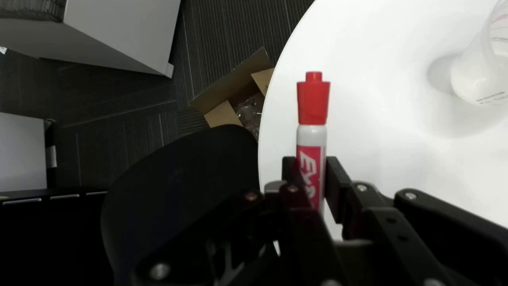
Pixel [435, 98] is 0.0 centimeters above the table.
